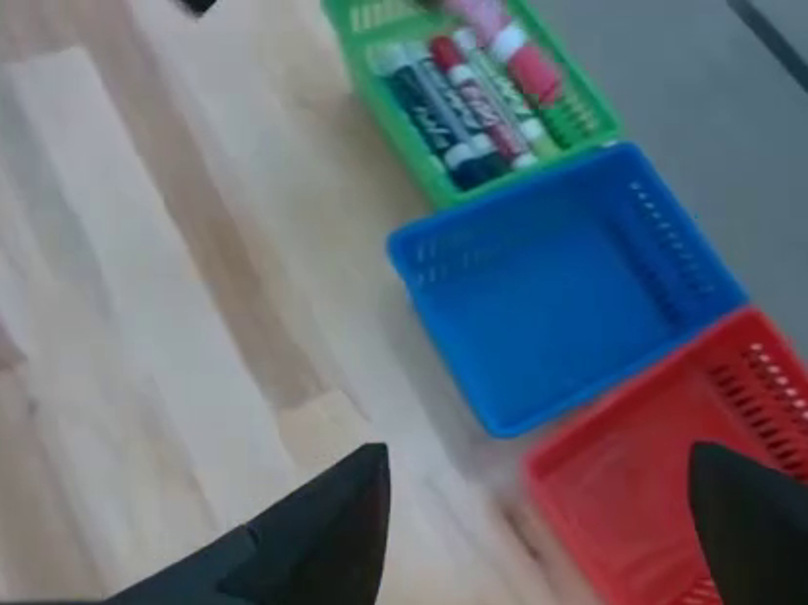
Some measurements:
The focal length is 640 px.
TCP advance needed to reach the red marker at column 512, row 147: 30.4 cm.
